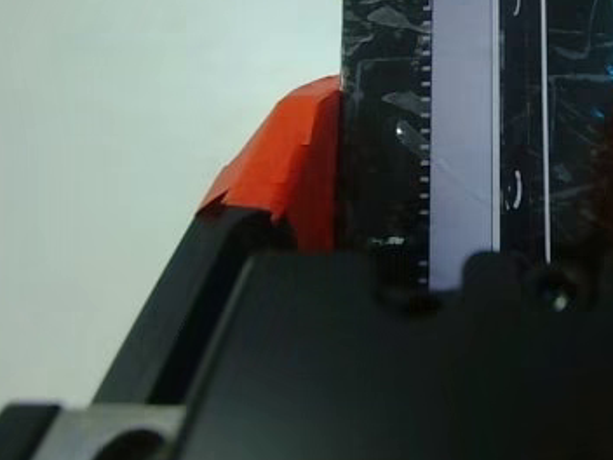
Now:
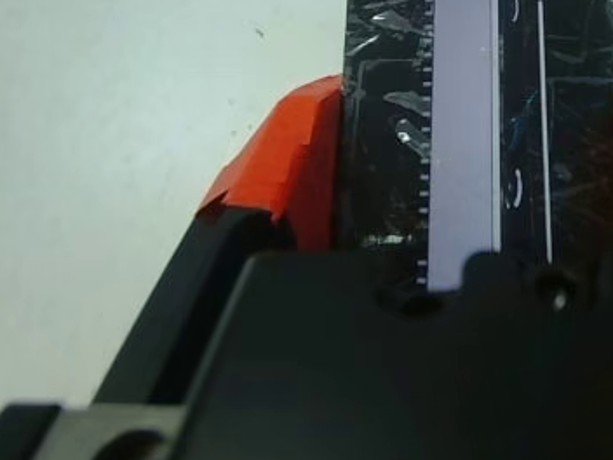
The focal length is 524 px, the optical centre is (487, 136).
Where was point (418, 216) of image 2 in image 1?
moved
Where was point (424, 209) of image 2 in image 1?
moved
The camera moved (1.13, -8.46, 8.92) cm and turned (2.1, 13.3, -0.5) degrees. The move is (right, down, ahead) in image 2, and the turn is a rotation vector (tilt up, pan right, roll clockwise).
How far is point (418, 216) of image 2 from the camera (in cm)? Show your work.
Match in image 1: it moved, so can't triangulate
Estimated depth ≈ 10.2 cm
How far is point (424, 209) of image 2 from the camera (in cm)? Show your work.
Match in image 1: it moved, so can't triangulate
Estimated depth ≈ 10.2 cm
